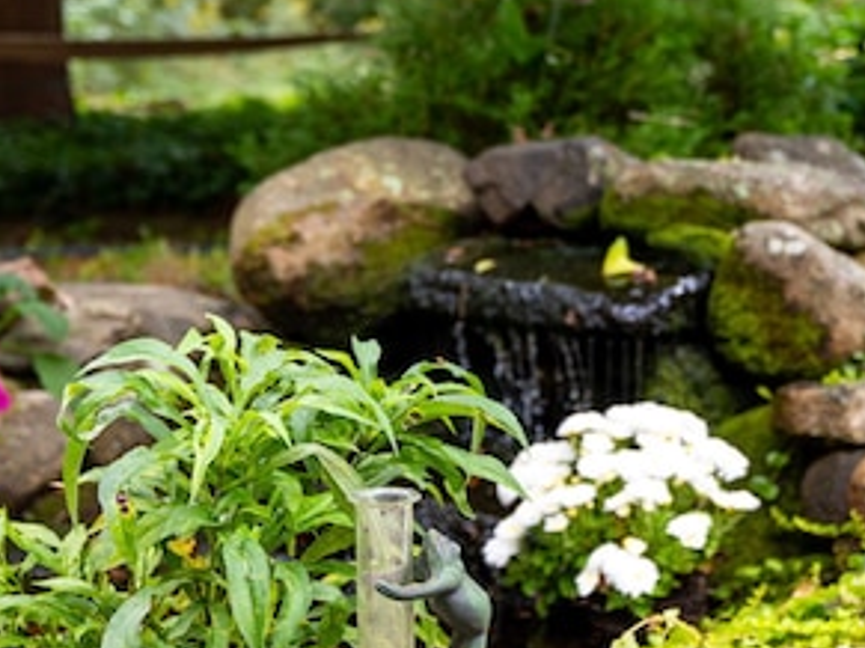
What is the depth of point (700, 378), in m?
5.20
